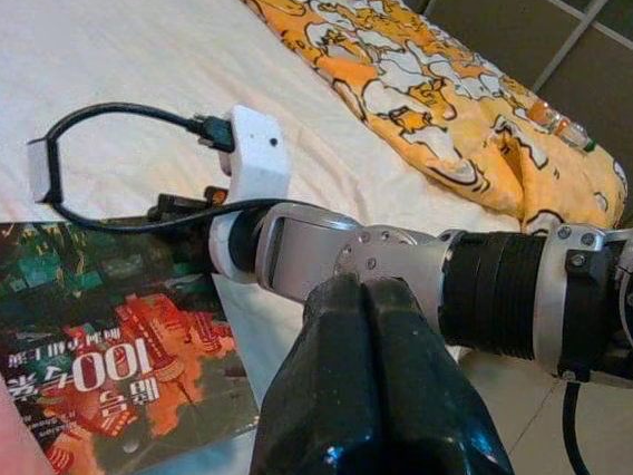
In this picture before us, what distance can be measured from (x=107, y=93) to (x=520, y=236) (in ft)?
1.582

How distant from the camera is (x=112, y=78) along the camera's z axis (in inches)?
21.37

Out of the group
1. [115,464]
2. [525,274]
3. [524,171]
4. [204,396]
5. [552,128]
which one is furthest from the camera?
[552,128]

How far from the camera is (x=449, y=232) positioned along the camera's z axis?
8.96 inches

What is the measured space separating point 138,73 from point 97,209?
271mm

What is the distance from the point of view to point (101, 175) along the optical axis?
0.417 meters

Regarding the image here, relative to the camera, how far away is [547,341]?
18.6cm

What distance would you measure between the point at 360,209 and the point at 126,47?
377 millimetres

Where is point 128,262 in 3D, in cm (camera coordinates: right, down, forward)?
(-13.3, 1.8, 32.3)

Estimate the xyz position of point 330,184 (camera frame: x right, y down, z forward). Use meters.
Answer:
(0.017, -0.065, 0.571)

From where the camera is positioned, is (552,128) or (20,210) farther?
(552,128)

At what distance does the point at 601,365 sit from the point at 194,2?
0.855m

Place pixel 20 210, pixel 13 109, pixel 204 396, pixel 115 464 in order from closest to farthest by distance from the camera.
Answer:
pixel 115 464
pixel 204 396
pixel 20 210
pixel 13 109

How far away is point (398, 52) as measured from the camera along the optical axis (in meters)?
1.035

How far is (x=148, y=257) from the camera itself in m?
0.332

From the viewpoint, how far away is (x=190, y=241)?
0.341 meters

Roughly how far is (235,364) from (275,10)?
818 mm

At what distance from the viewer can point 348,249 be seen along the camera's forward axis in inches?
9.74

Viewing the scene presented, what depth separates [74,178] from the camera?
0.399 m

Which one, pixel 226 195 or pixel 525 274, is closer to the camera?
pixel 525 274

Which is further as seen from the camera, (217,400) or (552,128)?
(552,128)

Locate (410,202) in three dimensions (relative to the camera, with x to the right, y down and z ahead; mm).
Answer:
(129, -47, 624)

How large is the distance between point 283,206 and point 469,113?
773mm
